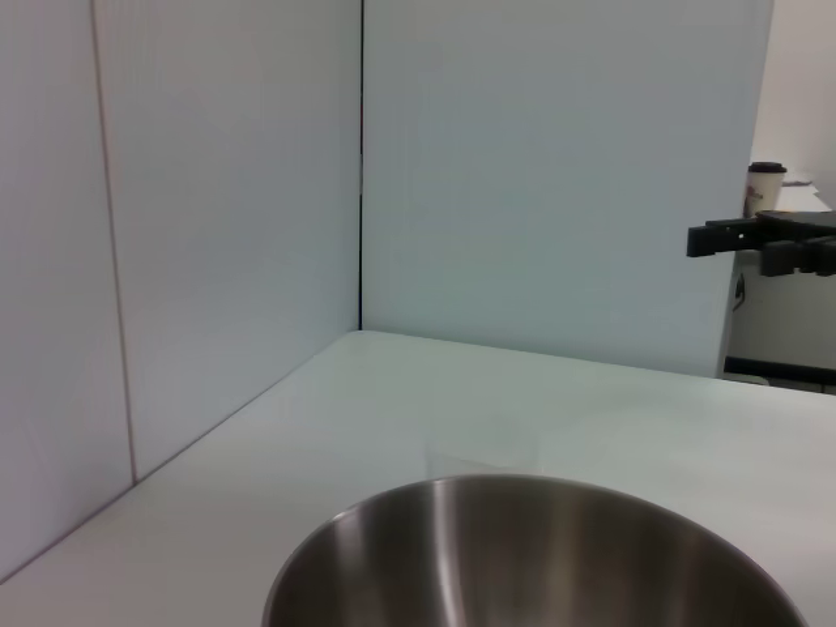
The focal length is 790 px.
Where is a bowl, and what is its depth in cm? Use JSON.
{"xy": [463, 551], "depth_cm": 41.2}
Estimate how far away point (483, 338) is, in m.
0.916
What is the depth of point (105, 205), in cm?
51.6
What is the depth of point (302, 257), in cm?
79.8
